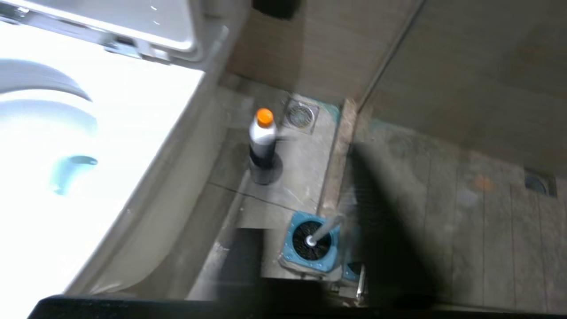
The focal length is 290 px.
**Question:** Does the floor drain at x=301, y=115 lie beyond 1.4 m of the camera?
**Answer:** Nope.

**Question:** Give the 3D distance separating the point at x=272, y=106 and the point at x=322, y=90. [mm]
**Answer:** Best guess: 151 mm.

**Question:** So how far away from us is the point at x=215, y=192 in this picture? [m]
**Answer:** Close to 0.720 m.

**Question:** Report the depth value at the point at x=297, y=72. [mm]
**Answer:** Looks like 779 mm.

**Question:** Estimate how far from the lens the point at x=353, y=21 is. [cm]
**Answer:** It's about 60.6 cm away.

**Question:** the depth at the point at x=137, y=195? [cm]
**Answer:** Looks like 33.6 cm.

